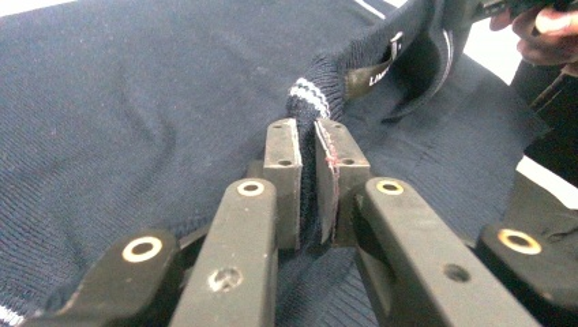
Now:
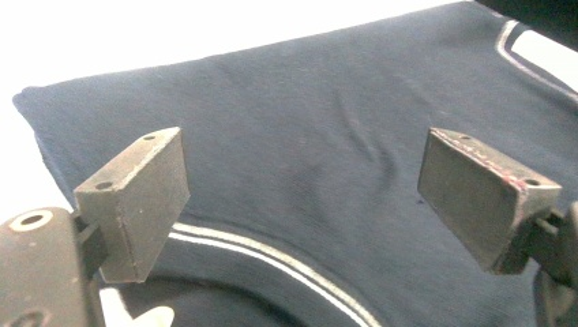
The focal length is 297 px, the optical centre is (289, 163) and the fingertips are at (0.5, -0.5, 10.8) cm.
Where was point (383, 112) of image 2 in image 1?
[183, 78]
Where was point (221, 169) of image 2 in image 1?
out of view
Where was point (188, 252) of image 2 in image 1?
out of view
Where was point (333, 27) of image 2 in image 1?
out of view
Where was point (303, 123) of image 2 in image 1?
[59, 108]
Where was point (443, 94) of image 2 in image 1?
[270, 47]
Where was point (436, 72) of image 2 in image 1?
[269, 23]
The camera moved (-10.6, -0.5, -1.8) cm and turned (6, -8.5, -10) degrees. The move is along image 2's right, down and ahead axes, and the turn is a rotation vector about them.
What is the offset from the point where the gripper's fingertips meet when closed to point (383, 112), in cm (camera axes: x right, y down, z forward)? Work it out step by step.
Match in image 1: (183, 78)
Lens distortion: small
Without the rotation = (183, 78) rotated by (-6, 8.5, 10) degrees = (245, 101)
Disparity in x = 245 − 383 = -138 px
Pixels from centre = 245 − 289 = -44 px
Depth = (focal length × move right − pixels from centre × move ahead) ÷ disparity = (297 × (-10.6) − (-44) × (-1.8)) ÷ (-138) = (-3148.2 − 79.2) ÷ (-138) = -3227.4 ÷ (-138) = 23.4 cm
Right of the camera = (x − centre x) × depth ÷ focal length = (383 − 289) × 23.4 ÷ 297 = 7.4 cm
Down from the camera = (y − centre y) × depth ÷ focal length = (112 − 163) × 23.4 ÷ 297 = -4.0 cm
From the fingertips = (right, down, depth) − fingertips = (7.4, -4.0, 23.4) − (0.5, -0.5, 10.8) = (6.9, -3.5, 12.6) cm
Between the fingers? no
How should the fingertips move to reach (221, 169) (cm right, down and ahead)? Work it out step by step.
Match in image 1: out of view, so can't triangulate
Estimated depth ≈ 16.2 cm
Right of the camera = (x − centre x) × depth ÷ focal length = (221 − 289) × 16.2 ÷ 297 = -3.7 cm
Down from the camera = (y − centre y) × depth ÷ focal length = (169 − 163) × 16.2 ÷ 297 = 0.3 cm
From the fingertips = (right, down, depth) − fingertips = (-3.7, 0.3, 16.2) − (0.5, -0.5, 10.8) = (-4.2, 0.8, 5.4) cm
Between the fingers? no
